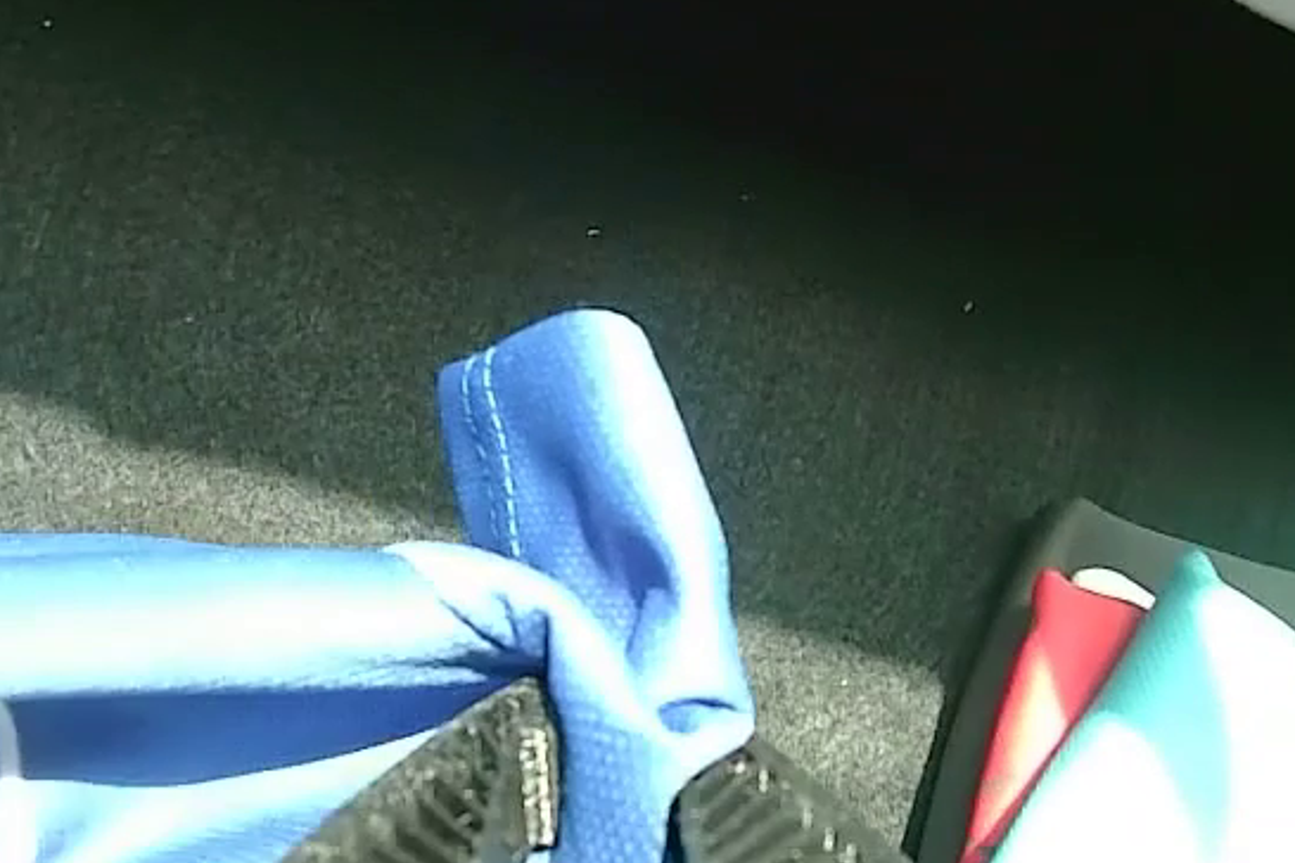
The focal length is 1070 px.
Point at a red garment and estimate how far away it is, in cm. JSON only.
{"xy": [1066, 655], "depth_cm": 20.9}
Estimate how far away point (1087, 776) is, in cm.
19.2
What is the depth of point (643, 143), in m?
0.25
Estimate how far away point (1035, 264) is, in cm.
25.9
